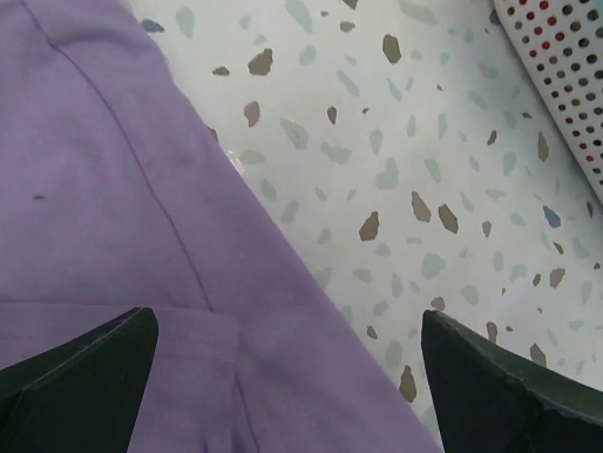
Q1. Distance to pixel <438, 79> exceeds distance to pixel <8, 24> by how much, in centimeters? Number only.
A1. 11

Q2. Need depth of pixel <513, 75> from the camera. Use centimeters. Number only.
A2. 34

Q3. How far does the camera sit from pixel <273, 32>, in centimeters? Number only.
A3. 25

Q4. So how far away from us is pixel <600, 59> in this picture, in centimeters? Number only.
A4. 29

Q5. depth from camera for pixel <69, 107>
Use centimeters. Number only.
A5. 20

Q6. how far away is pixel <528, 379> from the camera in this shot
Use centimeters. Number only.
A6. 9

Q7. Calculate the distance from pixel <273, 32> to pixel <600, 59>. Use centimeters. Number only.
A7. 21

